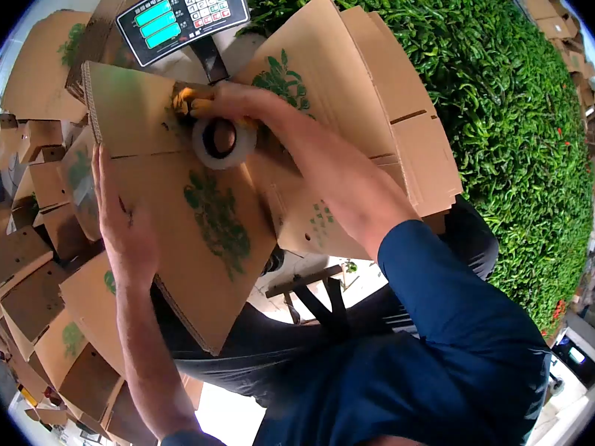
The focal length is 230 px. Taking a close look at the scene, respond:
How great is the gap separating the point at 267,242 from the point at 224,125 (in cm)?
30.1

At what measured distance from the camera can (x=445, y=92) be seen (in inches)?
21.00

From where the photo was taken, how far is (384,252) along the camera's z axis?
0.795 feet

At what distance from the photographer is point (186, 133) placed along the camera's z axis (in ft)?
1.156

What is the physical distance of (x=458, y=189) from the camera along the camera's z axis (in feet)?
1.328

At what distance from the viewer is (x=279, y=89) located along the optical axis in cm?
36.8

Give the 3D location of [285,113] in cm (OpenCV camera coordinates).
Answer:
(-1.7, -14.9, 28.5)

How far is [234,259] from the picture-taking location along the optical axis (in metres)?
0.397

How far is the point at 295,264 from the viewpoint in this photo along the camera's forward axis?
75.4cm

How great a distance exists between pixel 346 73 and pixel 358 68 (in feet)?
0.072

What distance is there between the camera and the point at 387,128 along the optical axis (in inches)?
10.88

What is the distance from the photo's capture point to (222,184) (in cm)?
42.8

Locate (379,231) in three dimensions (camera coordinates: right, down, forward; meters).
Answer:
(0.100, 0.010, 0.265)

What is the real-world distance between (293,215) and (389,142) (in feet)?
0.955

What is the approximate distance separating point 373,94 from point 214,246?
1.088ft

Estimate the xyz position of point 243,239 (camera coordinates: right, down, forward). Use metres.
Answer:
(-0.108, 0.033, 0.448)
